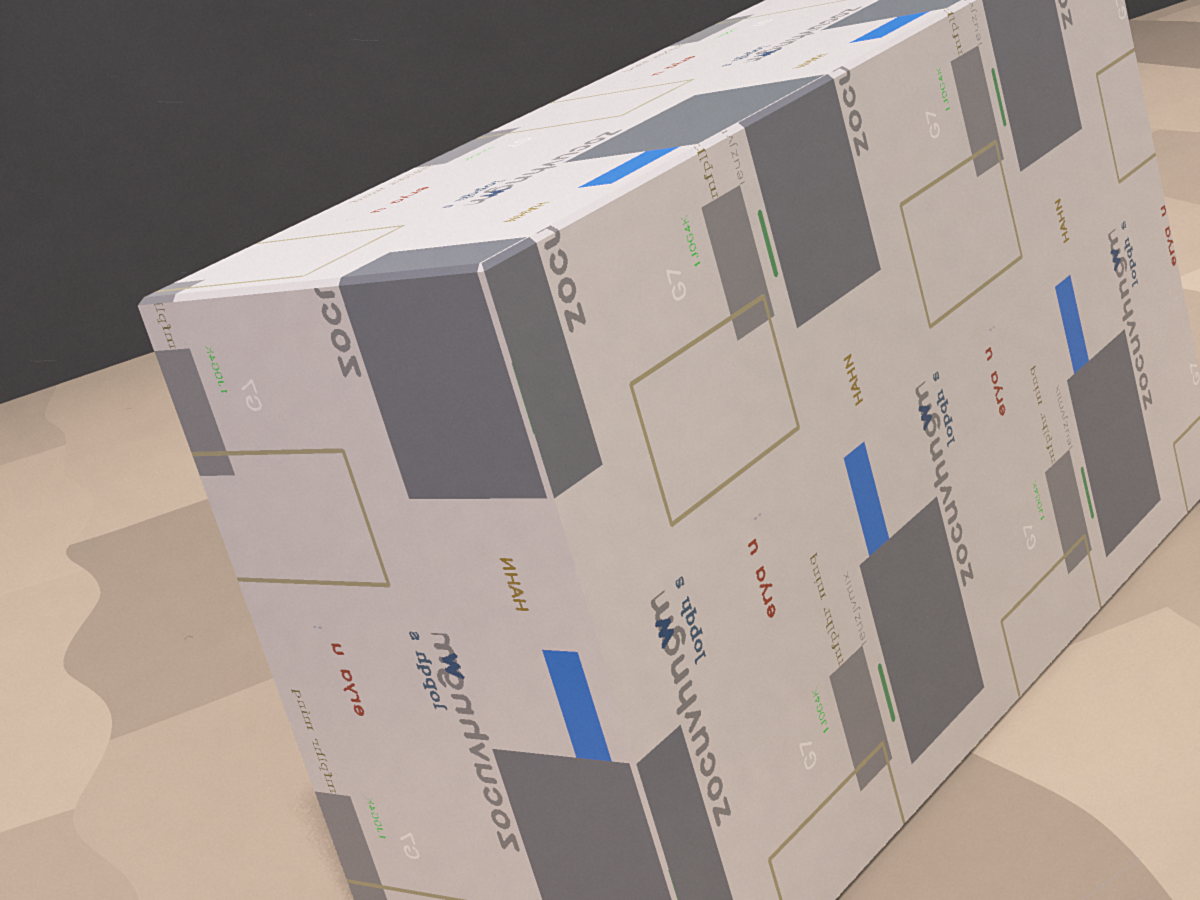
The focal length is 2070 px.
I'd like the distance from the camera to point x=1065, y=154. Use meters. 0.337 metres
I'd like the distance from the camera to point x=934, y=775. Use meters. 0.303 metres
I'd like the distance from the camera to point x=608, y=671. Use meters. 0.247 metres
